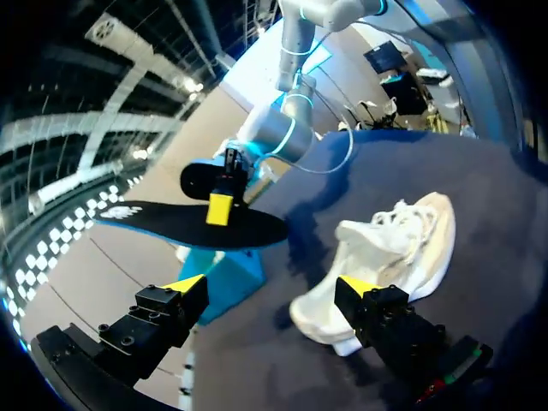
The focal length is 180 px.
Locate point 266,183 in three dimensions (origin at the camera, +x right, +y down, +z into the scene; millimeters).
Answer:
(-57, -271, 1861)

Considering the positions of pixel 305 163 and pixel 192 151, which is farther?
pixel 192 151

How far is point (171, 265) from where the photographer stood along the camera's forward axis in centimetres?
205.5

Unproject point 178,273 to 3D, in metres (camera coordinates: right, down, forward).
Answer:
(-1.243, 0.844, 2.070)

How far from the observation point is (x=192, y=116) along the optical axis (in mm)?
2052

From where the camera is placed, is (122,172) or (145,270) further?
(122,172)

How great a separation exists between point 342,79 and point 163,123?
591.0cm

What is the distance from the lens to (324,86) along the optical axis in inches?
70.56

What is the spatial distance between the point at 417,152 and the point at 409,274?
14.35 inches

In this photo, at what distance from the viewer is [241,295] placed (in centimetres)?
46.3

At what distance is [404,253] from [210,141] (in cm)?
250.6

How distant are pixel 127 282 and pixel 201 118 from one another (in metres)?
2.207

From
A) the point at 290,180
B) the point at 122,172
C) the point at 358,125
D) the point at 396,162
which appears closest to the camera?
the point at 396,162

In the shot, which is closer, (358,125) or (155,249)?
(358,125)

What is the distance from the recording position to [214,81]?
4662mm

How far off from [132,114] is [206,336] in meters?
5.971

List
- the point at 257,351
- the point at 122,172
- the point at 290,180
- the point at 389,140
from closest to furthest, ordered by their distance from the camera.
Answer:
the point at 257,351 → the point at 389,140 → the point at 290,180 → the point at 122,172

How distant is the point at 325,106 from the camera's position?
190.6cm

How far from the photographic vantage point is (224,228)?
0.618 feet

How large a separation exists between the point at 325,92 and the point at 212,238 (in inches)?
92.11

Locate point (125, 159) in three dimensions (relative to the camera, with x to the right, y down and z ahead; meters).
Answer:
(-5.460, -1.870, 4.904)

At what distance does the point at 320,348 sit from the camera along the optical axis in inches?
8.77

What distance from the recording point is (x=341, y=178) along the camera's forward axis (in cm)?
55.4
